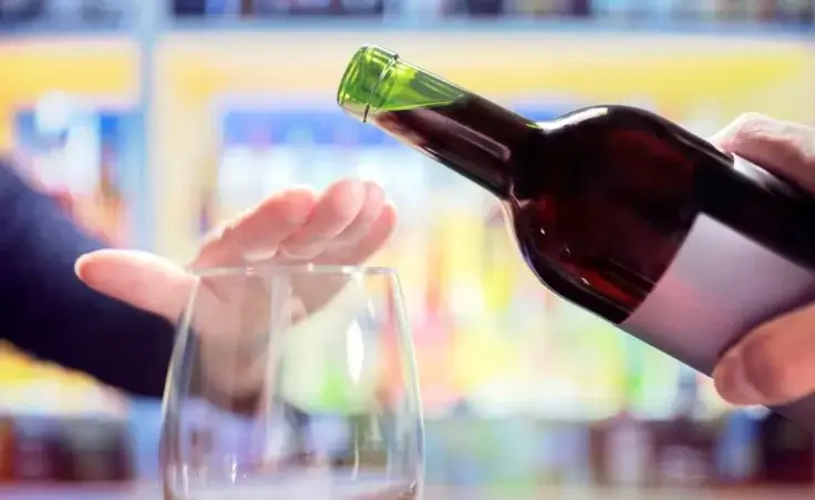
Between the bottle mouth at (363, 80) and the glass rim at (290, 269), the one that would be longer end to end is the glass rim.
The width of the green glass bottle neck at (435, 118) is 2.8 cm.
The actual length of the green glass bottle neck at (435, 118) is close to 7.7 cm.
